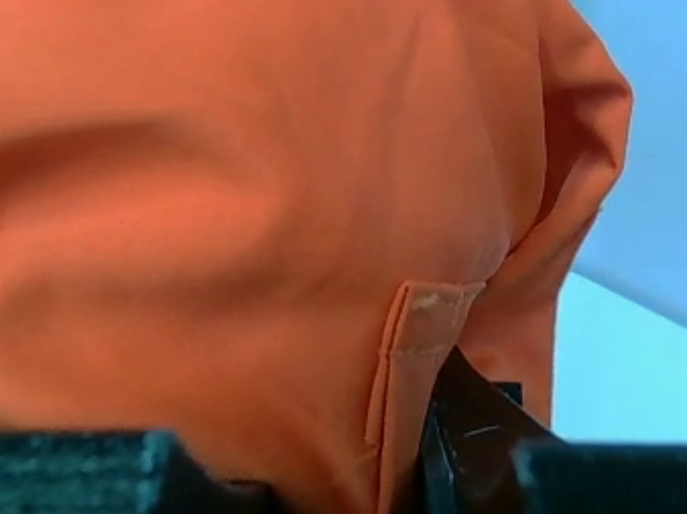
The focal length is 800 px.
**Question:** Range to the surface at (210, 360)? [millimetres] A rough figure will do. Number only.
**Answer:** 77

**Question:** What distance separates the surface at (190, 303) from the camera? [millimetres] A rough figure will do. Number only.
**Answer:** 77

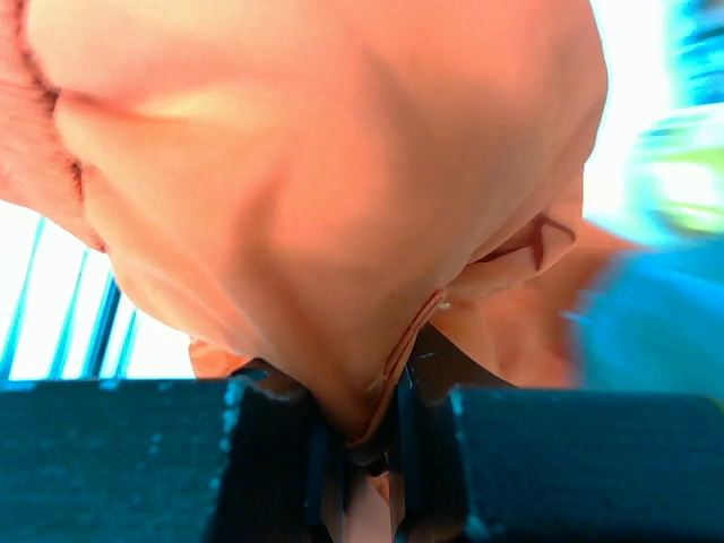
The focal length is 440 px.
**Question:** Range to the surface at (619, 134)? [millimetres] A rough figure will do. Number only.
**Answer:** 334

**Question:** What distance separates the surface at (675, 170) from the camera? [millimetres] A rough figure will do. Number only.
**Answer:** 328

